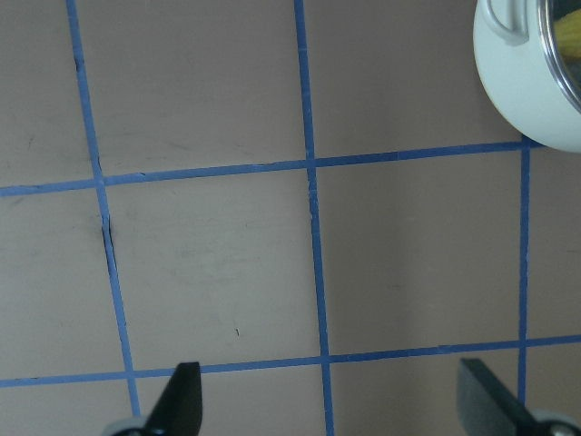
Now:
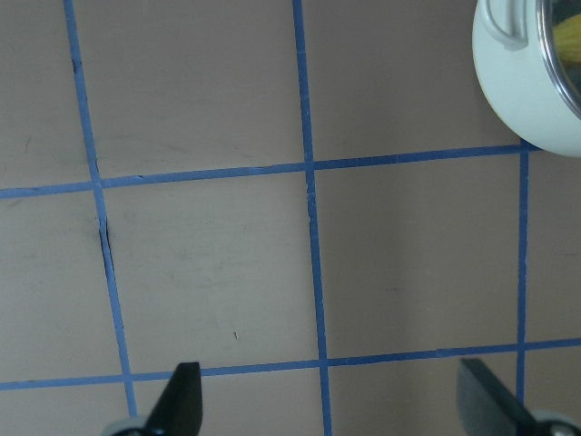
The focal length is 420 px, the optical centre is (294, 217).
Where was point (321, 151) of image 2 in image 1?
[323, 148]
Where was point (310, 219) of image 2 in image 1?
[312, 216]
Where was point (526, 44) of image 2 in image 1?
[526, 39]
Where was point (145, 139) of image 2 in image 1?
[147, 137]
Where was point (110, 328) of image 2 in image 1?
[112, 325]
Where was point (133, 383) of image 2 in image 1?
[136, 380]
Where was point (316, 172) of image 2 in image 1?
[317, 169]
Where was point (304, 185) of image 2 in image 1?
[306, 183]
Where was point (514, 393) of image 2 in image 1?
[514, 392]
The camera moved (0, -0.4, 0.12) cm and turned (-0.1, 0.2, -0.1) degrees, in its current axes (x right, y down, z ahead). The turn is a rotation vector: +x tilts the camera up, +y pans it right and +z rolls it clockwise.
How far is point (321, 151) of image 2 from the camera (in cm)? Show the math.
In image 1: (323, 148)
Lens distortion: small
Corrected for the turn = (323, 148) rotated by (0.1, -0.2, 0.1) degrees = (322, 147)
Parallax in y = 147 - 151 = -4 px, too small to triangulate
Depth by eye ≈ 46.7 cm
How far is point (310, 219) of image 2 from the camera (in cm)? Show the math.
In image 1: (312, 216)
Lens distortion: small
Corrected for the turn = (312, 216) rotated by (0.1, -0.2, 0.1) degrees = (311, 215)
Parallax in y = 215 - 219 = -4 px, too small to triangulate
Depth by eye ≈ 48.0 cm
